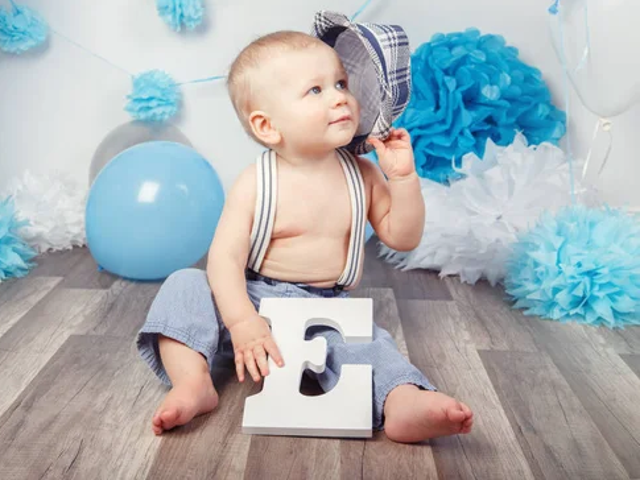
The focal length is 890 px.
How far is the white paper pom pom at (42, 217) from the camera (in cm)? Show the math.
Opposite edges: (47, 171), (47, 251)
Real size ≈ 21.8 cm
Apparent size = 251 - 171 = 80 px
Depth = focal length × real size / apparent size = 890 × 21.8 / 80 = 242.5 cm
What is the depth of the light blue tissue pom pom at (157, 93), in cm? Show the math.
Opposite edges: (126, 97), (182, 97)
Real size ≈ 15.6 cm
Apparent size = 182 - 126 = 56 px
Depth = focal length × real size / apparent size = 890 × 15.6 / 56 = 247.9 cm
